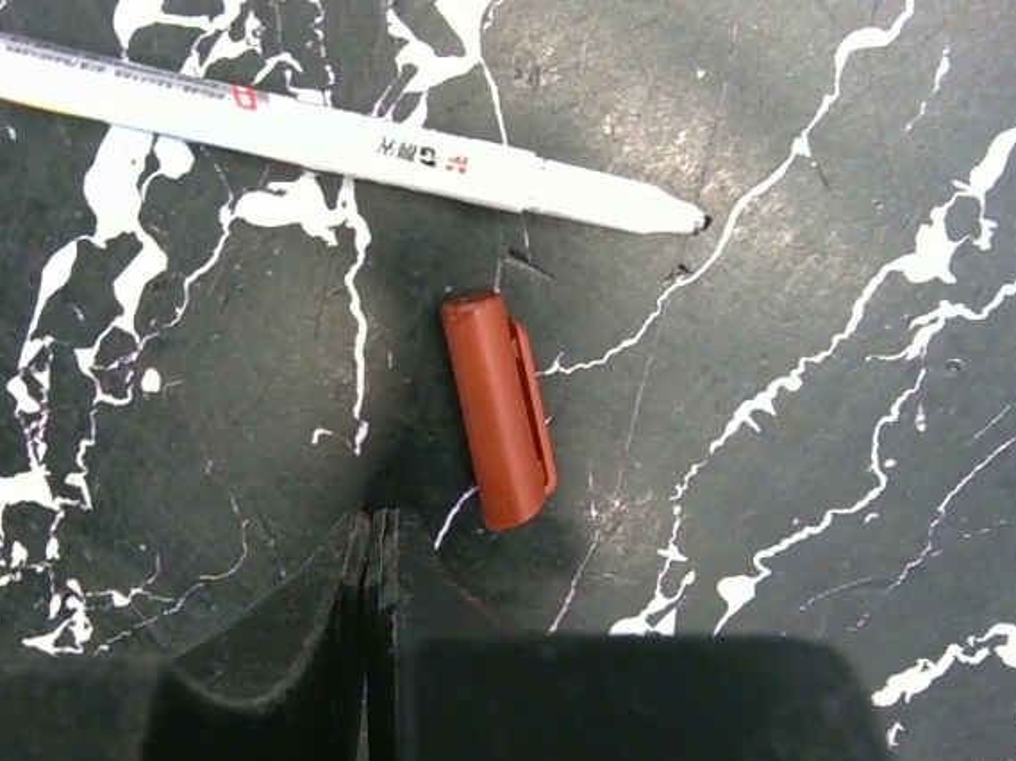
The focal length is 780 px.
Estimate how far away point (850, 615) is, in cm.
15.1
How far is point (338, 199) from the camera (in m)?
0.14
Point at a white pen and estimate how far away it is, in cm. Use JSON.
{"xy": [43, 75], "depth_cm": 12.8}
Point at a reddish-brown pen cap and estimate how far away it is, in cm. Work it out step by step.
Position in the image: (484, 334)
Edges: (478, 297), (525, 520)
Apparent size = sqrt((525 - 478)^2 + (520 - 297)^2) = 228 px
Real size: about 4.2 cm
Depth = focal length * real size / apparent size = 780 * 4.2 / 228 = 14.4 cm
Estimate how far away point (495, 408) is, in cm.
13.7
